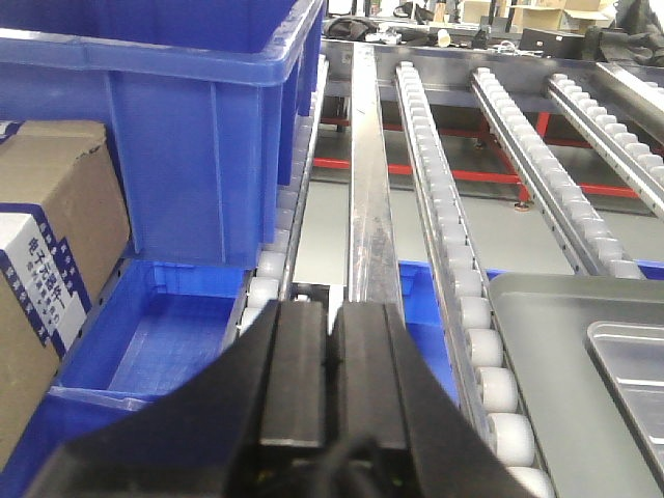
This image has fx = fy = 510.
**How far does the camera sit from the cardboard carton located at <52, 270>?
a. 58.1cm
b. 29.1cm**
b. 29.1cm

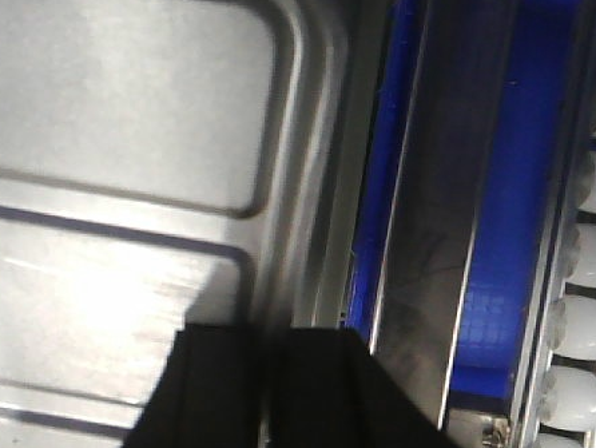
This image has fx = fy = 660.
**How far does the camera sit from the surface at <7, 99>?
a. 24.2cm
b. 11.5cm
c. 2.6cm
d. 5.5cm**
b. 11.5cm

